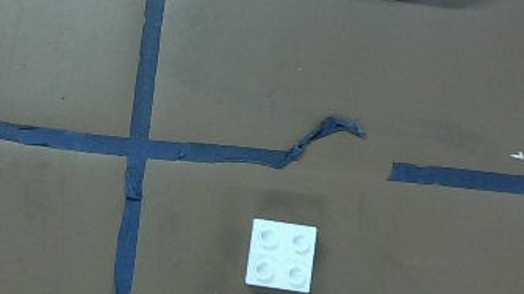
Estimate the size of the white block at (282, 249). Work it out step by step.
Actual size ≈ 3.2 cm
Edge pixels: (277, 289), (286, 222)
Apparent size = √((286 − 277)² + (289 − 222)²) = 68 px
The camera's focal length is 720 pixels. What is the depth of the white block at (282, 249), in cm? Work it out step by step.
Depth = focal length × actual size ÷ apparent size = 720 × 3.2 ÷ 68 = 33.9 cm
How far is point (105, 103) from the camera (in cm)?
38.5
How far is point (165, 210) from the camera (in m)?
0.376
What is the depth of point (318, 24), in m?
0.398
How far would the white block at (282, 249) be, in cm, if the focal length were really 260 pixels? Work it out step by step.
Depth = focal length × actual size ÷ apparent size = 260 × 3.2 ÷ 68 = 12.2 cm
